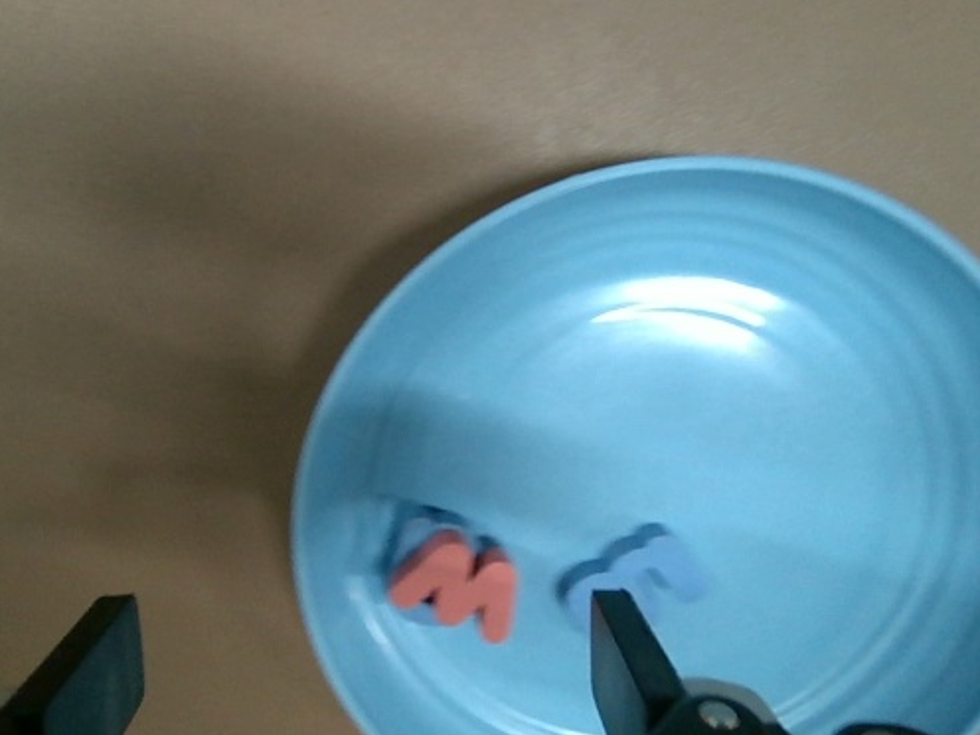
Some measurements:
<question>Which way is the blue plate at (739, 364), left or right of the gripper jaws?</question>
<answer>Right</answer>
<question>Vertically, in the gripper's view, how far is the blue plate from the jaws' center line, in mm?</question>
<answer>Up: 44mm</answer>
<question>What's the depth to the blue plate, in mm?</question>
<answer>205mm</answer>
